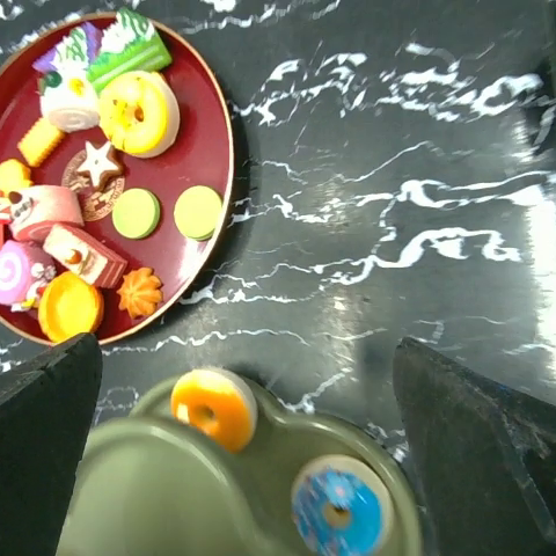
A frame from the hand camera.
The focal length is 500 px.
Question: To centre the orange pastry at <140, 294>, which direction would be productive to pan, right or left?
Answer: left

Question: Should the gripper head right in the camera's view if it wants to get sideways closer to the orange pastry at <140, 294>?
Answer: no

